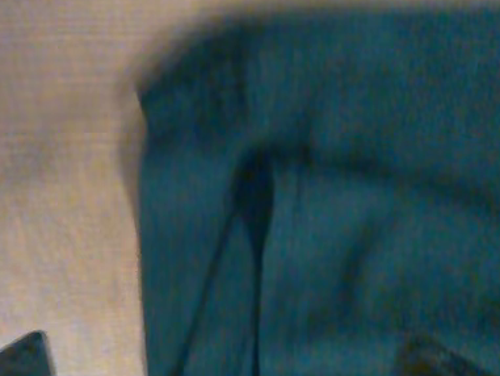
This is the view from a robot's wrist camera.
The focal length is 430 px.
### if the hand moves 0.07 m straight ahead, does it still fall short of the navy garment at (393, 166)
yes

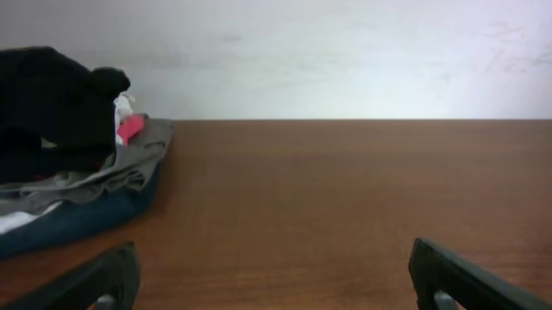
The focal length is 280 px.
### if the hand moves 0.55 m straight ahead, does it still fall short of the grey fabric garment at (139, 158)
no

